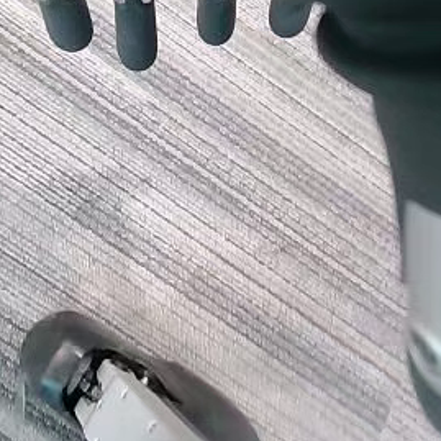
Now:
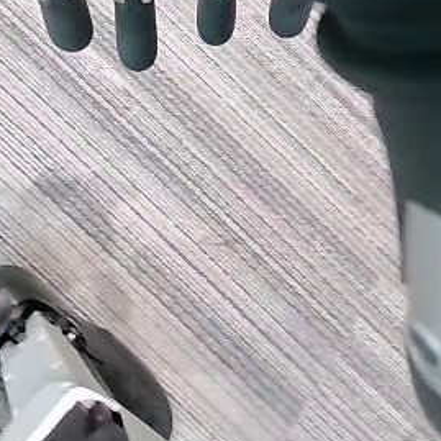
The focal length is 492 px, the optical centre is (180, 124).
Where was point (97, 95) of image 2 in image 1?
[122, 114]
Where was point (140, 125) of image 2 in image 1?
[171, 138]
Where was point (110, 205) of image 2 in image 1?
[156, 229]
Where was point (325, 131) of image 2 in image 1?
[366, 114]
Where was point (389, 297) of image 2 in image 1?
out of view
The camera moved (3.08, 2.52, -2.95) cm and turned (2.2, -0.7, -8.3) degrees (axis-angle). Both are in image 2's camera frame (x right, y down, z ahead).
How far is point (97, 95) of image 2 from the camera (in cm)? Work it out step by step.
Same point in image 1: (122, 114)
Lens distortion: small
Corrected for the turn = (122, 114) rotated by (-2.2, 0.7, 8.3) degrees = (129, 125)
Parallax in x = 129 - 97 = 32 px
Pixels from centre = 129 - 180 = -51 px
Depth = (focal length × move right - pixels from centre × move ahead) / parallax = (492 × 3.08 - (-51) × (-2.95)) / 32 = (1515.36 - 150.45) / 32 = 1364.91 / 32 = 42.7 cm
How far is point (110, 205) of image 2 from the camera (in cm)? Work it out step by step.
Same point in image 1: (156, 229)
Lens distortion: small
Corrected for the turn = (156, 229) rotated by (-2.2, 0.7, 8.3) degrees = (145, 245)
Parallax in y = 245 - 205 = 40 px
Pixels from centre = 245 - 124 = 121 px
Depth = (focal length × move down - pixels from centre × move ahead) / parallax = (492 × 2.52 - 121 × (-2.95)) / 40 = (1239.84 - (-356.95)) / 40 = 1596.79 / 40 = 39.9 cm
